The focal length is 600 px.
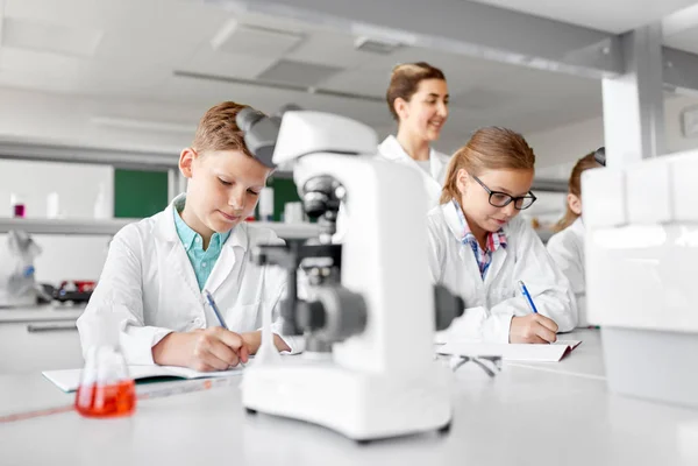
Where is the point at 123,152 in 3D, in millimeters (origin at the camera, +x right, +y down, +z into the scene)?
(-949, -341, 2512)

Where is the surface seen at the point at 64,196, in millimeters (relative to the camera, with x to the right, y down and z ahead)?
(-2564, -330, 5367)

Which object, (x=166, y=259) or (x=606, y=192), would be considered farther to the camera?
(x=166, y=259)

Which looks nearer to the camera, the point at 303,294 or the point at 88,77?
the point at 303,294

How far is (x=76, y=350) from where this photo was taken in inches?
85.9

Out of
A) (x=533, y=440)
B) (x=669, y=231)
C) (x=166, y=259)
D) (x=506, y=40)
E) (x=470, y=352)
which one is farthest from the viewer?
(x=166, y=259)

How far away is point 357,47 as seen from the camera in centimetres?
432

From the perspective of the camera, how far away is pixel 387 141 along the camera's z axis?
2562mm

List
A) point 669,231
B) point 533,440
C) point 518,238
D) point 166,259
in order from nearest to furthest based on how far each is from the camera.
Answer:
point 533,440 < point 669,231 < point 166,259 < point 518,238

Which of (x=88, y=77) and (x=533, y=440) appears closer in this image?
(x=533, y=440)

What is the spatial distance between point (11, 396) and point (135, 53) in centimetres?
409

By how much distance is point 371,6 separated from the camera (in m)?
0.65

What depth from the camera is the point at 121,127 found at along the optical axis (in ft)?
18.4

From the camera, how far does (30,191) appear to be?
5.25 m

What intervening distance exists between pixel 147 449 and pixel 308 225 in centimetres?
235

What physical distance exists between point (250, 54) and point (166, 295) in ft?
10.9

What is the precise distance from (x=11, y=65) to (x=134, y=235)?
4139 mm

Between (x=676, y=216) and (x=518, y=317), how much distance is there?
2.44ft

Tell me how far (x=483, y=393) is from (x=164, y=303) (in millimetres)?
888

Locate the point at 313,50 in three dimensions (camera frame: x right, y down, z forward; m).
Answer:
(-0.26, -1.34, 4.37)

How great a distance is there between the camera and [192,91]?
5.37 meters

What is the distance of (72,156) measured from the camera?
247 centimetres

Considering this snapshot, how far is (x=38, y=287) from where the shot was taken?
277 centimetres
